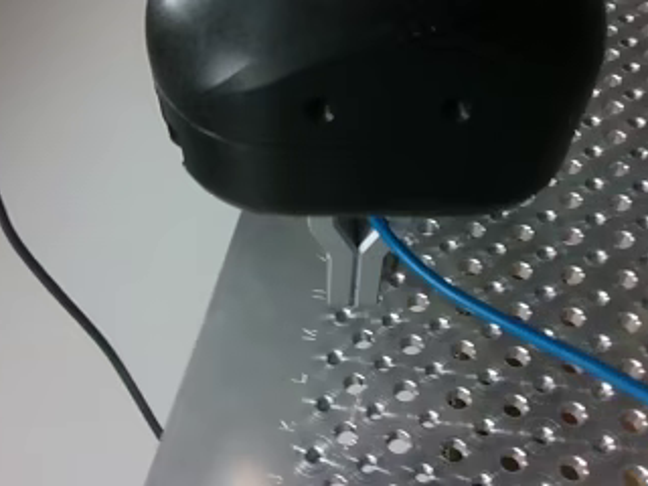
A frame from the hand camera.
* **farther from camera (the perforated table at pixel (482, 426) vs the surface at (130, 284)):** The surface at (130, 284).
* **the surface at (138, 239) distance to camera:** 313 mm.
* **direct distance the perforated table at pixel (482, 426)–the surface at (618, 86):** 192 mm.
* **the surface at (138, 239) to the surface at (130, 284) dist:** 27 mm.
